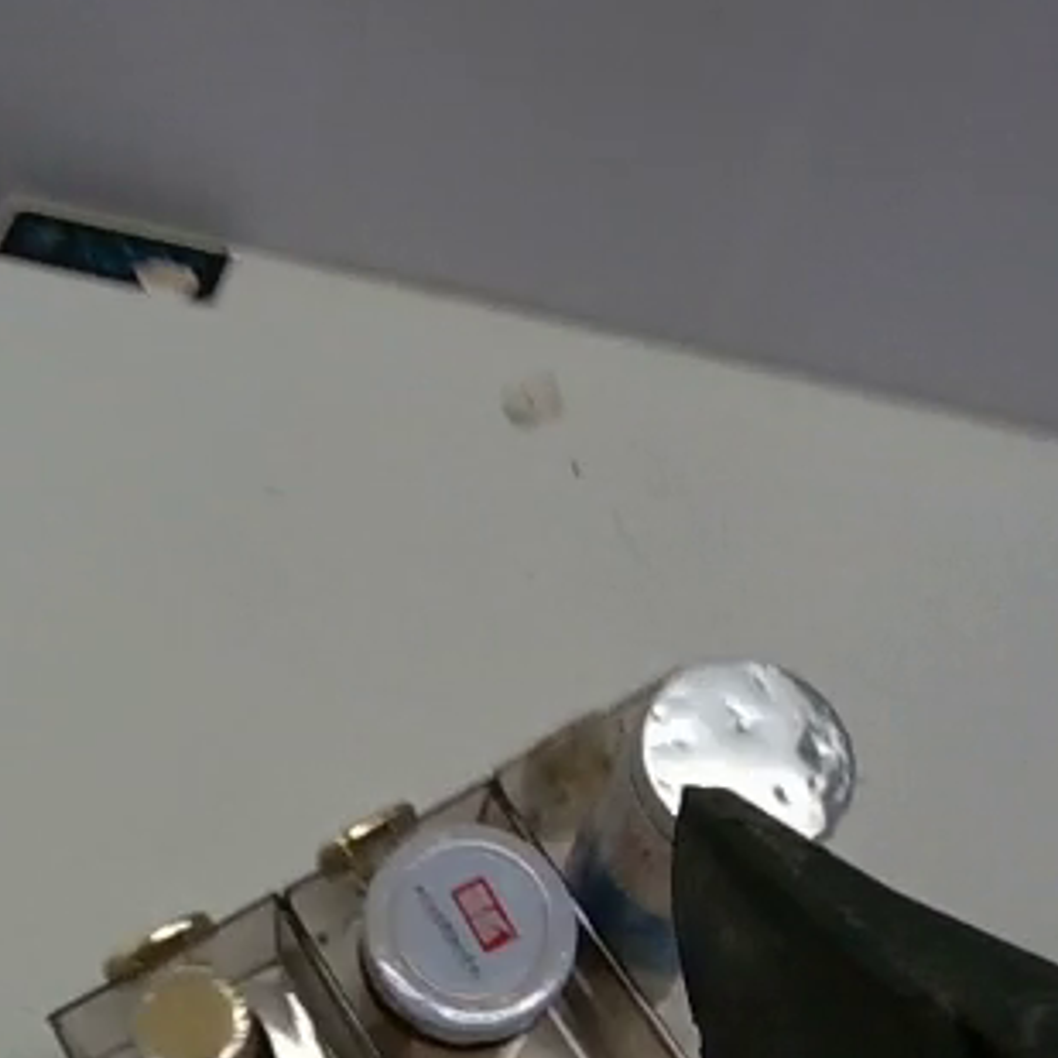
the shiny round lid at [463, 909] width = 61 mm
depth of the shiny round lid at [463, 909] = 385 mm
